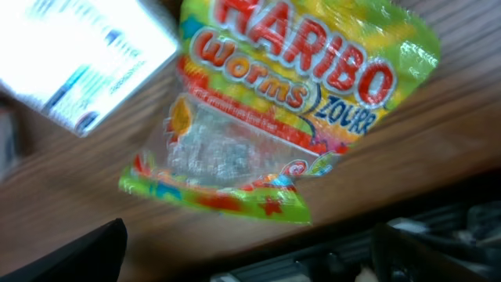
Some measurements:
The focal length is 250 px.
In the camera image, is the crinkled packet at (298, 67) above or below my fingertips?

In the camera image, the crinkled packet at (298, 67) is above the fingertips.

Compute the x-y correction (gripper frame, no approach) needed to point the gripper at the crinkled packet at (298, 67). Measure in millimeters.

Move 26 mm right and 51 mm up.

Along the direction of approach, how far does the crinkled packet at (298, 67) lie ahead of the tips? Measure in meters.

0.06 m.

